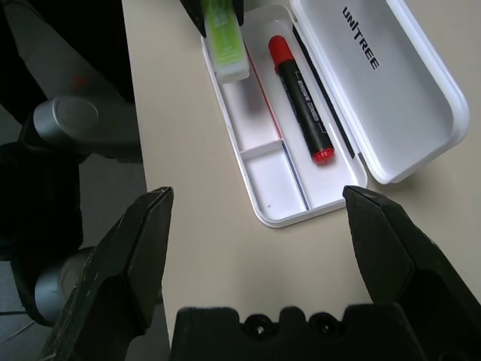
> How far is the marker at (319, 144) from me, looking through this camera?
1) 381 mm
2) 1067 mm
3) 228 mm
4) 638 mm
3
